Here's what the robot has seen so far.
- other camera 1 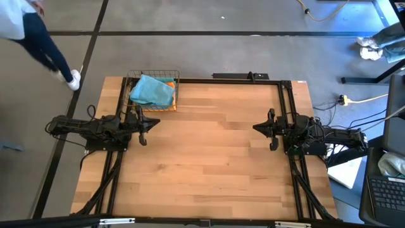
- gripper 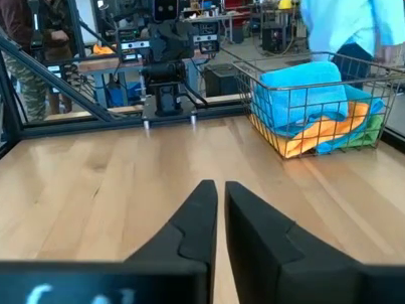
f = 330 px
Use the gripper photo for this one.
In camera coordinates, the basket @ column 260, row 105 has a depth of 62.2 centimetres.
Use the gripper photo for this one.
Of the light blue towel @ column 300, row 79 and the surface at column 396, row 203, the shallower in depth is the surface at column 396, row 203.
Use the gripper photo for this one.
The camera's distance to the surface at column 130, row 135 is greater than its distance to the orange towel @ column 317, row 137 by 18.0 centimetres.
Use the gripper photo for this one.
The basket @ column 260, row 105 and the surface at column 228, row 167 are 15.5 centimetres apart.
